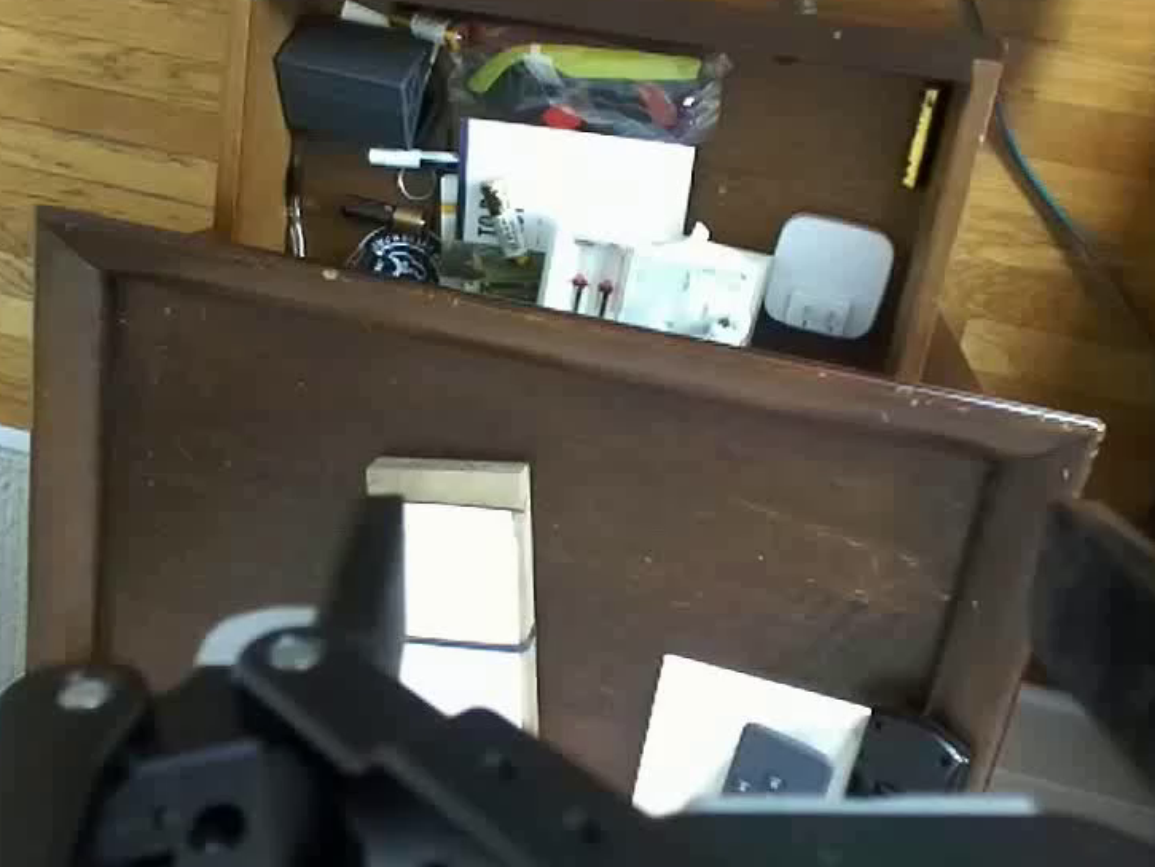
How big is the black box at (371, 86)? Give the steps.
True size ≈ 8.4 cm
Opposite edges: (276, 71), (428, 95)
Apparent size = sqrt((428 - 276)^2 + (95 - 71)^2) = 154 px
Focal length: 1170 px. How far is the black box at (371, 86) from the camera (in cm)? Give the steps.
Depth = focal length * true size / apparent size = 1170 * 8.4 / 154 = 63.8 cm
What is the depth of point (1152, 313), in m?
1.10
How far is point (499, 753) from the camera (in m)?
0.09
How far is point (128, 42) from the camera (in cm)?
128.1
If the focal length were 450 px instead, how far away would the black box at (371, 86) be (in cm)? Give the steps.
Depth = focal length * true size / apparent size = 450 * 8.4 / 154 = 24.5 cm
